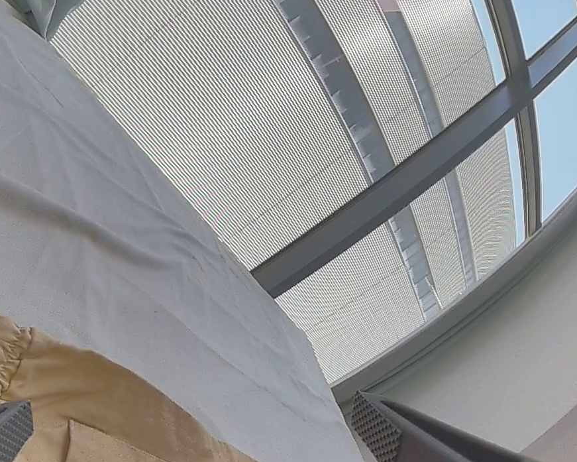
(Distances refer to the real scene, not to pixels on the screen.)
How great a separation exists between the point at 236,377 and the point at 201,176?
2.817 feet

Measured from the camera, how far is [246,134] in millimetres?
1229

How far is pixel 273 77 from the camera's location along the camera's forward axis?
1165mm

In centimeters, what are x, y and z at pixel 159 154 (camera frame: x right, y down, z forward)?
(-43.9, -27.4, 112.6)

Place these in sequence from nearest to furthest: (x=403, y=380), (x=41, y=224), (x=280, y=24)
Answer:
(x=41, y=224)
(x=280, y=24)
(x=403, y=380)

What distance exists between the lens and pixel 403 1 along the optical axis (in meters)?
1.228

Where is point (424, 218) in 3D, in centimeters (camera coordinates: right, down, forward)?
(67.4, -6.1, 172.2)

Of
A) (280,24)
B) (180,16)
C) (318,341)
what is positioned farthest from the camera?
(318,341)

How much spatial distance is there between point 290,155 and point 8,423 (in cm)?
133.4

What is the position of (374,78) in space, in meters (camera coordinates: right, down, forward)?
(0.363, -0.595, 1.335)

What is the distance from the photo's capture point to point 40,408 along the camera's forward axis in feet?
0.467

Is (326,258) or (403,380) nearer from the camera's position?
(326,258)

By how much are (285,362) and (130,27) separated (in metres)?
1.093

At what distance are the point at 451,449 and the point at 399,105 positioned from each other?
1.558 m

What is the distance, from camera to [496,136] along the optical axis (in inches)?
66.55

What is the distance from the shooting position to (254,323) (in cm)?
89.5

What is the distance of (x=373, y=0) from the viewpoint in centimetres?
118.1

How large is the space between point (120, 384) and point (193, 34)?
107.6 cm

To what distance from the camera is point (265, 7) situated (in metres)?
1.032

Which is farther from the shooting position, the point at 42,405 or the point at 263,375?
the point at 263,375

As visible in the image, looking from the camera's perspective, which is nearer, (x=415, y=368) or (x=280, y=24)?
(x=280, y=24)

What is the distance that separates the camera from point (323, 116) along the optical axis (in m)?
1.324

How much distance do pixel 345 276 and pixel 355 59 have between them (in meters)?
0.956
